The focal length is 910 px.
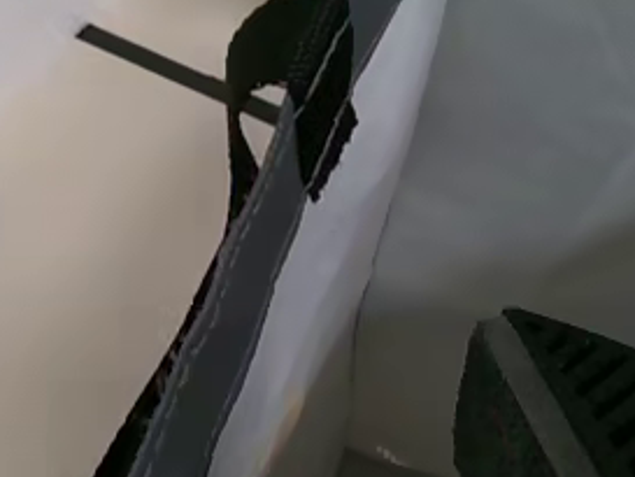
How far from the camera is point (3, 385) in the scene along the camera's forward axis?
55.2cm

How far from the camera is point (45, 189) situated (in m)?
0.630

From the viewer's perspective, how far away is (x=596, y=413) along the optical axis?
0.097 metres

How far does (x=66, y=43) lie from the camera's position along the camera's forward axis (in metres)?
0.701

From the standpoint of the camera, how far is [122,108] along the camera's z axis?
0.670 m

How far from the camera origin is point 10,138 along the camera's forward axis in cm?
65.2
